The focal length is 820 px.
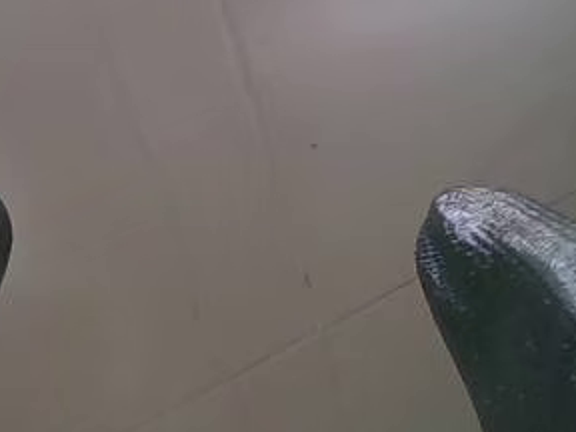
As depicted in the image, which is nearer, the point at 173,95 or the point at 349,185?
the point at 173,95

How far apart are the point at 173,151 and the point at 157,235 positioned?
0.110 ft

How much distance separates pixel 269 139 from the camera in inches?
12.24

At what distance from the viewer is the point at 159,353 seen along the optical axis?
1.078ft

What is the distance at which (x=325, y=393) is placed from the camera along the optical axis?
38.3cm

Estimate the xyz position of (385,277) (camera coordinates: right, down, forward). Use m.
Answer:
(0.041, 0.026, 0.370)

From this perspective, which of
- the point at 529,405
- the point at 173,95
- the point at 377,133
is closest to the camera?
the point at 529,405

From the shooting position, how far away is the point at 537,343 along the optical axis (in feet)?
0.266

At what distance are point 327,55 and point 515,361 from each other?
23.5 cm

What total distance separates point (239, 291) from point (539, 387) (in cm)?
25.7

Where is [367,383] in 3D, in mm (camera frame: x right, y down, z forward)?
(35, 76, 394)

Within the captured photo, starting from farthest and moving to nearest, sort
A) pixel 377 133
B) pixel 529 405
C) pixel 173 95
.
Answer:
pixel 377 133
pixel 173 95
pixel 529 405

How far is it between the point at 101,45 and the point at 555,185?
23.1 cm

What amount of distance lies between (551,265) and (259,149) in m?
0.234

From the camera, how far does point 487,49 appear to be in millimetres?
344

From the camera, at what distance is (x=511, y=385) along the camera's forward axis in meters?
0.087

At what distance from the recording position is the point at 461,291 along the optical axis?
0.097m

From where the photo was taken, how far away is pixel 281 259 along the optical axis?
1.109 feet

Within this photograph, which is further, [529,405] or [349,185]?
[349,185]

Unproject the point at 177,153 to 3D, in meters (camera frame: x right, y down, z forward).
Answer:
(-0.040, -0.023, 0.294)

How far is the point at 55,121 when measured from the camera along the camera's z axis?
0.873 feet

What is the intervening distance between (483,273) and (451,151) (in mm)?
273

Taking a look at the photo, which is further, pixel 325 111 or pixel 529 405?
pixel 325 111
